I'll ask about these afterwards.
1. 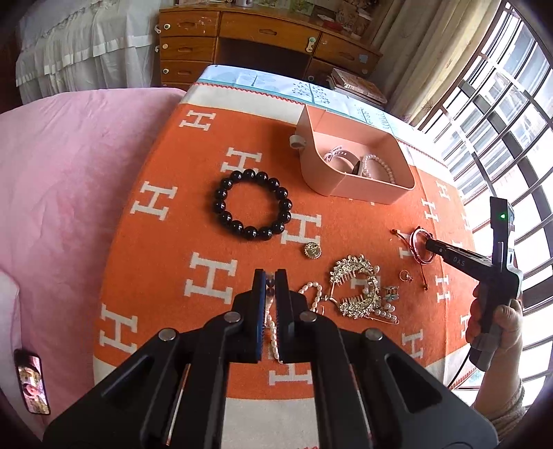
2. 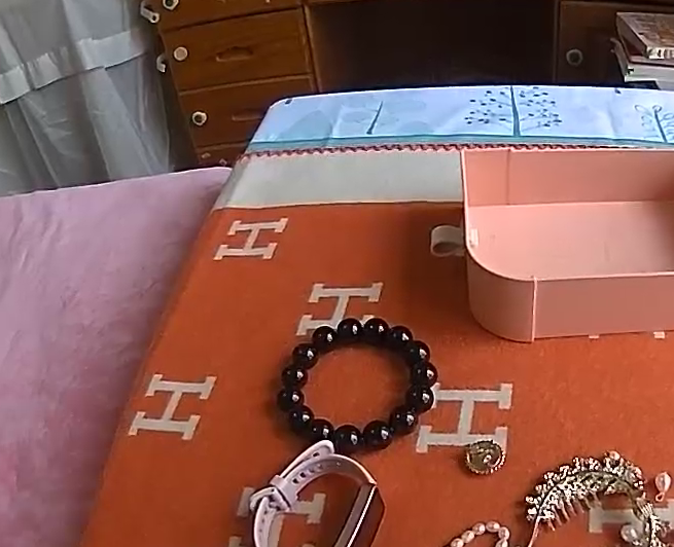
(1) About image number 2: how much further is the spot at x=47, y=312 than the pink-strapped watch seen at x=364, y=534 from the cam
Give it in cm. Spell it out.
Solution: forty-one centimetres
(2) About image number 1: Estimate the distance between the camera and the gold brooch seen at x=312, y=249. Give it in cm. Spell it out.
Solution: twenty-three centimetres
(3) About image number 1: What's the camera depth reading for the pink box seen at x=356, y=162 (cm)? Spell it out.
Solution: thirty centimetres
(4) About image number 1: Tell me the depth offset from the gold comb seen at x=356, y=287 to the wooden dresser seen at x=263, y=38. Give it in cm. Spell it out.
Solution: fifty-six centimetres
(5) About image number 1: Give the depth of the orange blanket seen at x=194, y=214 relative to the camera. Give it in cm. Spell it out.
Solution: twenty-two centimetres
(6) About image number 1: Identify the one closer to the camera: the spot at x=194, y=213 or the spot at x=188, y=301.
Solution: the spot at x=188, y=301
